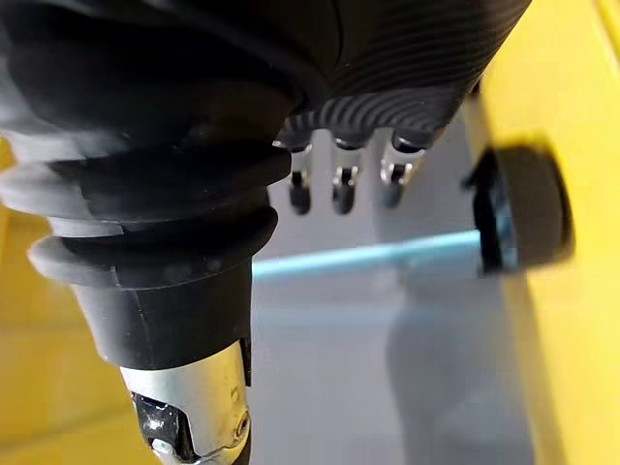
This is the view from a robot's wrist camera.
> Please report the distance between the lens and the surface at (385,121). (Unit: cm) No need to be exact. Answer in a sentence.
It's about 8 centimeters away.
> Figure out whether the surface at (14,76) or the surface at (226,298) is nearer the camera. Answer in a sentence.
The surface at (14,76) sits closer.
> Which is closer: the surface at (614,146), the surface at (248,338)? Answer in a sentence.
The surface at (248,338) is nearer.
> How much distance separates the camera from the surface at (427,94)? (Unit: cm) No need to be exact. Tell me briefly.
Depth: 7 centimeters.
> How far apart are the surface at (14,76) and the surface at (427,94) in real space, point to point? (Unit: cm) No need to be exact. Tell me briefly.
Best guess: 8 centimeters.
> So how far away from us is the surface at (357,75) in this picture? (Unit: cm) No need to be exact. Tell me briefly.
Depth: 6 centimeters.
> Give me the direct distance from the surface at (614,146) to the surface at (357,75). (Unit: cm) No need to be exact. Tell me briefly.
~22 centimeters
